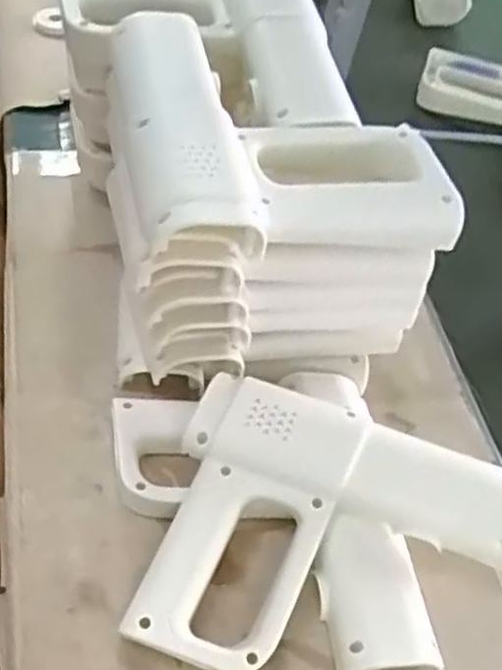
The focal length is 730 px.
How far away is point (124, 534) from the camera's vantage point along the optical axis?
44.7 centimetres

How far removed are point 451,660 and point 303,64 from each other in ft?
1.39

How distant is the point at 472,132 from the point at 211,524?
1.774ft

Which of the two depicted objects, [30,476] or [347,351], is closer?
[30,476]

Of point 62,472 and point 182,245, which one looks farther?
point 62,472

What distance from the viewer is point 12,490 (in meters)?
0.46

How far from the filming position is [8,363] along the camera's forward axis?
20.78 inches

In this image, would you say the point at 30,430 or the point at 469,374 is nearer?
the point at 30,430

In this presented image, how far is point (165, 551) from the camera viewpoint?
1.358ft

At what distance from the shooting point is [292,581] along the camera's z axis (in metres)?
0.41

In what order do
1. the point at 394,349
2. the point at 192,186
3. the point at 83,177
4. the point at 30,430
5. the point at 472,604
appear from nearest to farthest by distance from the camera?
the point at 192,186 < the point at 472,604 < the point at 30,430 < the point at 394,349 < the point at 83,177

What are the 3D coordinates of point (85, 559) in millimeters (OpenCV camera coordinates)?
(-103, 140, 432)

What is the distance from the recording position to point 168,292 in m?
0.45

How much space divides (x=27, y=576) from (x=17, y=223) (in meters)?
0.33

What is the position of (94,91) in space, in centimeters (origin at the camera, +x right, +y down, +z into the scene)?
(-11.8, -17.9, 56.3)

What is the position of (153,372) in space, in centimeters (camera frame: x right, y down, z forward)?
(-6.7, 2.6, 49.4)

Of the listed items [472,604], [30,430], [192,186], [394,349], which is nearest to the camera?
[192,186]

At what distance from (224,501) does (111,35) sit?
31.9 cm

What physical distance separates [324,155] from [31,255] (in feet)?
0.88

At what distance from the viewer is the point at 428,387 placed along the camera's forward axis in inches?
21.81

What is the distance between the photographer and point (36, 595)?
1.354 ft

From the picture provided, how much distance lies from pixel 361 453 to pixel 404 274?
112mm

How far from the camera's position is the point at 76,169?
678 millimetres
